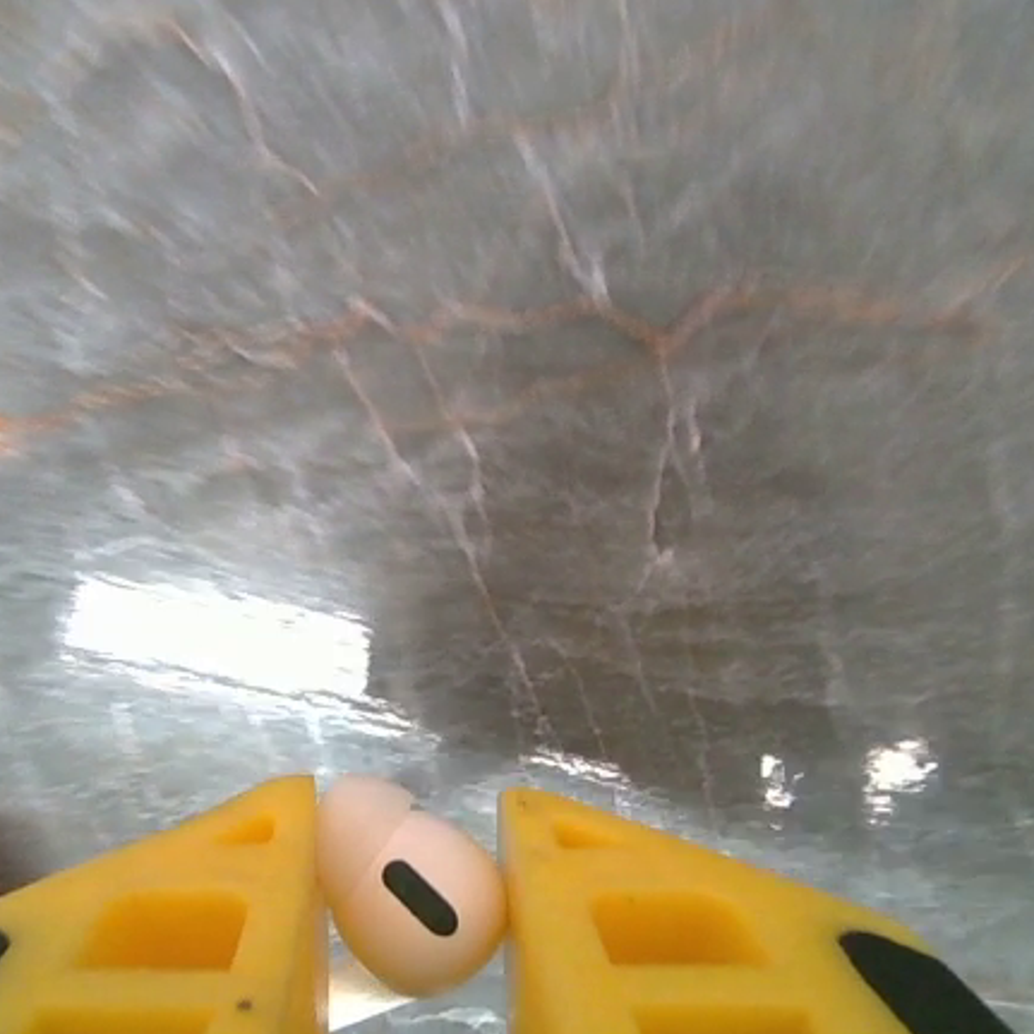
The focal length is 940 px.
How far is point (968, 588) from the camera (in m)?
0.10
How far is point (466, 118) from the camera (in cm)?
9.9
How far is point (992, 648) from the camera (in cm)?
9.8
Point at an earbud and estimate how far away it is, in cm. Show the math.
Location: (413, 891)
Edge pixels: (320, 803), (481, 964)
Size in the image = √((481 - 320)² + (964 - 803)²) = 228 px
Physical size ≈ 2.0 cm
Depth = focal length × physical size / size in the image = 940 × 2.0 / 228 = 8.2 cm
